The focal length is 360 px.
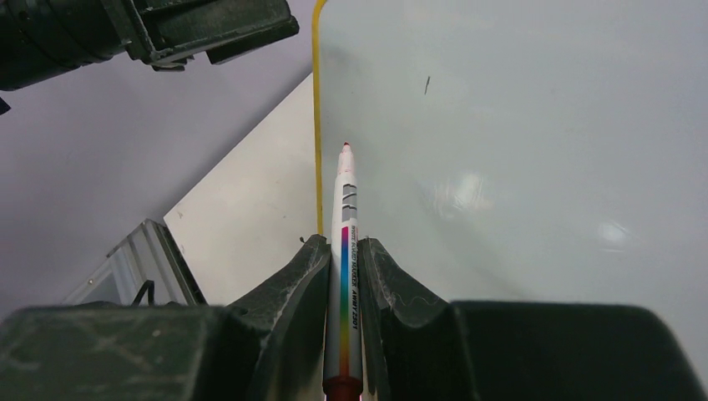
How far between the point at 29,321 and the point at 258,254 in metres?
0.449

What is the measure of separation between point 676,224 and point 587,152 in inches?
1.92

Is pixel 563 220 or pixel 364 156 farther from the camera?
pixel 364 156

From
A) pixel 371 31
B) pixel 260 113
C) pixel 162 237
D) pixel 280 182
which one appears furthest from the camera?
pixel 260 113

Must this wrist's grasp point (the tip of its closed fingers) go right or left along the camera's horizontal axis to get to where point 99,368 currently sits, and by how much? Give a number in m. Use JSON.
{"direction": "left", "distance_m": 0.017}

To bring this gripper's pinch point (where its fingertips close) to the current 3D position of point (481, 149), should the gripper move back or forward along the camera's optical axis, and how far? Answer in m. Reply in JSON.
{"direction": "forward", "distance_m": 0.064}

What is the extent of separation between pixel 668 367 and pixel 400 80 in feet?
0.741

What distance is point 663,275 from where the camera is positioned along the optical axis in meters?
0.172

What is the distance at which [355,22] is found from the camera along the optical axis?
245 millimetres

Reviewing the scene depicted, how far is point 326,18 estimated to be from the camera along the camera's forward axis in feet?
0.852

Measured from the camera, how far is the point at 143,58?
0.201 meters

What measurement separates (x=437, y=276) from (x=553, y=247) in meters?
0.086

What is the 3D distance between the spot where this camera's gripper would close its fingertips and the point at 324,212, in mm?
183

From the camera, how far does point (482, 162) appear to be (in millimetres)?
216

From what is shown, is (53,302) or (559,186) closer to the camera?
(559,186)

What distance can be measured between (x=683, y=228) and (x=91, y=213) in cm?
66.5

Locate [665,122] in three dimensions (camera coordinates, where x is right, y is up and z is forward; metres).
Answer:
(0.136, 0.033, 0.154)

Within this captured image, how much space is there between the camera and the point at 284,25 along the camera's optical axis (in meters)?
0.230

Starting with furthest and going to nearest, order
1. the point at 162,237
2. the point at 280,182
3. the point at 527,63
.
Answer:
the point at 162,237 → the point at 280,182 → the point at 527,63

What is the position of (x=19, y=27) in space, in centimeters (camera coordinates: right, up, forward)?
(-19.9, 10.3, 21.6)

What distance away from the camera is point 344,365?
3.71 inches

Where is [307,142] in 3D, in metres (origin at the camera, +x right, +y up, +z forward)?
(-0.064, 0.084, 0.533)

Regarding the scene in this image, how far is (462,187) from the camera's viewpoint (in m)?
0.230

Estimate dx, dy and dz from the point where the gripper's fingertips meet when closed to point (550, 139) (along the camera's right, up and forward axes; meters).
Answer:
(0.107, 0.050, 0.038)

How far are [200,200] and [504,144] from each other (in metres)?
0.491

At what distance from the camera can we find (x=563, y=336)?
31 millimetres

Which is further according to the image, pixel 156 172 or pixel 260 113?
pixel 260 113
